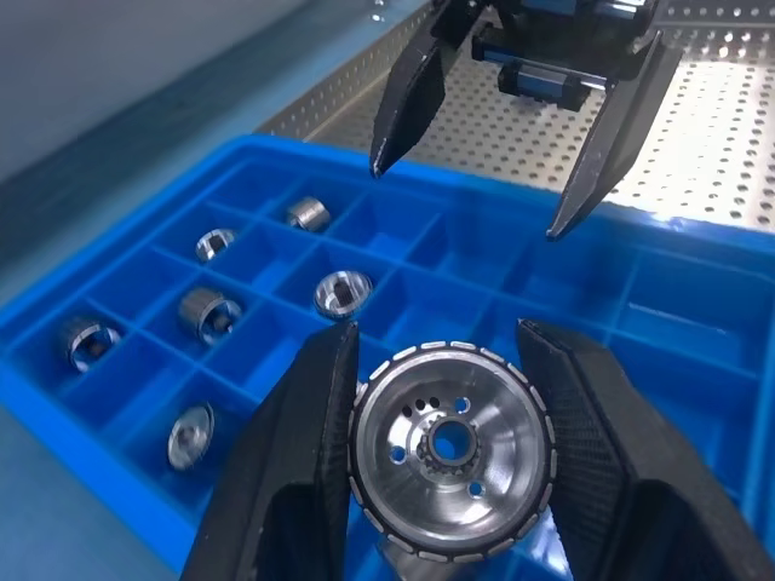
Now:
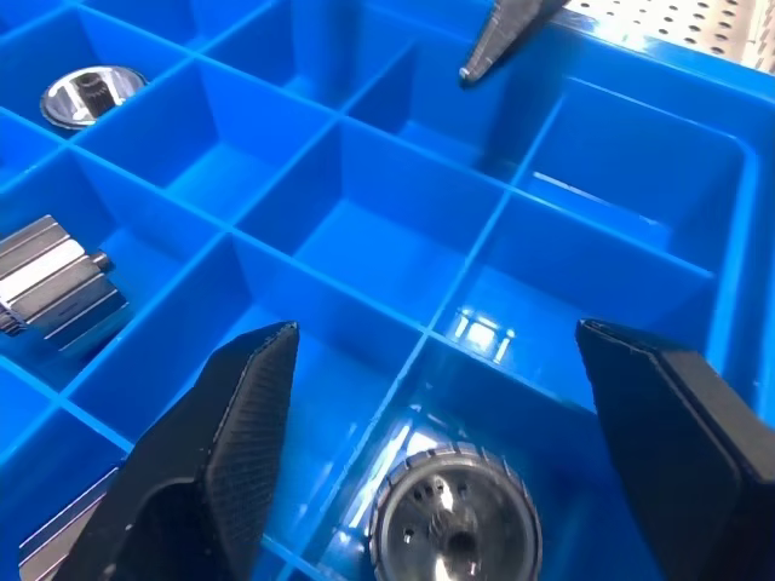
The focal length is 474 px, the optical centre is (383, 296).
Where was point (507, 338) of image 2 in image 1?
hidden
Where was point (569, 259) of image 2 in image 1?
[660, 370]
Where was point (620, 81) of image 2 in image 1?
[676, 248]
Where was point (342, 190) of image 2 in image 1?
[496, 334]
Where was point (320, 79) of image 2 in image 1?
[467, 255]
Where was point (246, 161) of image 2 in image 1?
[429, 319]
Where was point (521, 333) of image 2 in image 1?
hidden
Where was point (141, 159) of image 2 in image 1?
[372, 329]
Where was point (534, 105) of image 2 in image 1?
[620, 265]
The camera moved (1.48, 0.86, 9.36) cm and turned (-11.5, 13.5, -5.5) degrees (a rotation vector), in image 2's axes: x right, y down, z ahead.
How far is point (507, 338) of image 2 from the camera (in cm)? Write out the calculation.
In image 1: hidden, so can't triangulate
Estimated depth ≈ 14.1 cm
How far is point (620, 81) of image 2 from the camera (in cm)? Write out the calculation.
In image 1: (676, 248)
Lens distortion: small
With the camera's turn undone = (676, 248) rotated by (11.5, -13.5, 5.5) degrees = (553, 181)
Parallax in y = 181 - 81 = 100 px
Pixels from centre = 181 - 296 = -115 px
Depth = (focal length · move down - pixels from centre · move ahead) / parallax = (474 · 0.86 - (-115) · 9.36) / 100 = (407.64 - (-1076.4)) / 100 = 1484.04 / 100 = 14.8 cm
